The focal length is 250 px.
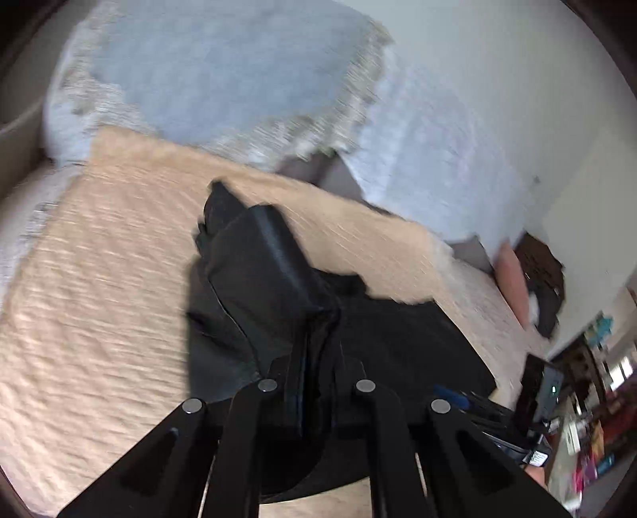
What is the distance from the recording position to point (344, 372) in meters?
0.087

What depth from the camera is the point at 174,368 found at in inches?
7.43

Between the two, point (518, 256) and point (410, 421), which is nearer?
point (410, 421)

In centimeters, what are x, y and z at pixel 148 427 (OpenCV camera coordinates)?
(-13.8, 12.8, 13.7)

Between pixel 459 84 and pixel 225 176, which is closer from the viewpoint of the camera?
pixel 225 176

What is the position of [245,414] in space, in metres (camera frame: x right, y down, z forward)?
(-0.021, 0.042, 0.063)

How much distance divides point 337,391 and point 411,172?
68.4cm

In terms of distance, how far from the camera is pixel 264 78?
364 mm

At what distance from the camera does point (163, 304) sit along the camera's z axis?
22.8cm

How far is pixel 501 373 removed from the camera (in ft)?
1.491

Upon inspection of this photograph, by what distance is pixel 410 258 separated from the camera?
0.614m

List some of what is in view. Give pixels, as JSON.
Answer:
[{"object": "cloth", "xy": [258, 279]}]

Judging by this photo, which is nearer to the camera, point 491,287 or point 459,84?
point 459,84

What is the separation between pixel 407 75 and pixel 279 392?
72.7cm

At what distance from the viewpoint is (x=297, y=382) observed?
0.079 m

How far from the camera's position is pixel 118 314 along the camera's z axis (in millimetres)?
188

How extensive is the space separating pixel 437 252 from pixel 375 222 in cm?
22.3

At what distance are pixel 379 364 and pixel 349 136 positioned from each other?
1.618 feet
